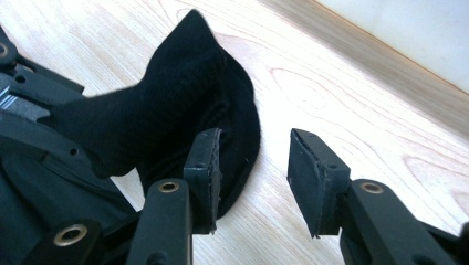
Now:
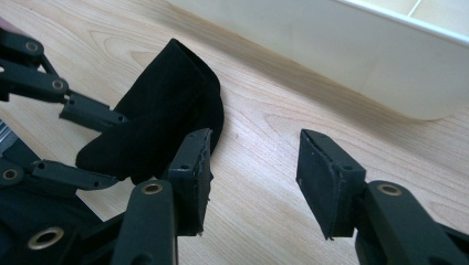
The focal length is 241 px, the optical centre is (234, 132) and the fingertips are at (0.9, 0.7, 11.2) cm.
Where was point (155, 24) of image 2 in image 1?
[253, 2]
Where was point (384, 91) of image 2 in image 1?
out of view
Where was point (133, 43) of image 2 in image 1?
[216, 21]
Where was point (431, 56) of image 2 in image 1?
out of view
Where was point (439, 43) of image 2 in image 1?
out of view
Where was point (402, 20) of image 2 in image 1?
out of view
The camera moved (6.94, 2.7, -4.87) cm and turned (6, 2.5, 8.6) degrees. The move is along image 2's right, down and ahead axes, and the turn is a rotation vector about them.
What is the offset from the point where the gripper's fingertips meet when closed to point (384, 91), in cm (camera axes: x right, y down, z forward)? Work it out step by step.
In image 1: out of view, so can't triangulate
Depth by eye: about 15.9 cm
Right of the camera = (x - centre x) * depth / focal length = (384 - 234) * 15.9 / 241 = 9.9 cm
Down from the camera = (y - centre y) * depth / focal length = (91 - 132) * 15.9 / 241 = -2.7 cm
From the fingertips = (right, down, depth) - fingertips = (9.9, -2.7, 15.9) - (0.9, 0.7, 11.2) = (9.0, -3.4, 4.7) cm
Is that point where the fingertips would close? no
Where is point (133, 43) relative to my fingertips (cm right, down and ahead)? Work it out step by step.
In image 1: (216, 21)
Lens distortion: small
With the camera's turn undone = (216, 21) rotated by (-6, -2.5, -8.6) degrees = (192, 54)
Shift in x = 192 - 133 = 59 px
Pixels from centre = 192 - 234 = -42 px
Depth = (focal length * move right - pixels from centre * move ahead) / shift = (241 * 6.94 - (-42) * (-4.87)) / 59 = (1672.54 - 204.54) / 59 = 1468 / 59 = 24.9 cm
Right of the camera = (x - centre x) * depth / focal length = (133 - 234) * 24.9 / 241 = -10.4 cm
Down from the camera = (y - centre y) * depth / focal length = (43 - 132) * 24.9 / 241 = -9.2 cm
From the fingertips = (right, down, depth) - fingertips = (-10.4, -9.2, 24.9) - (0.9, 0.7, 11.2) = (-11.3, -9.9, 13.7) cm
Is that point where the fingertips would close? no
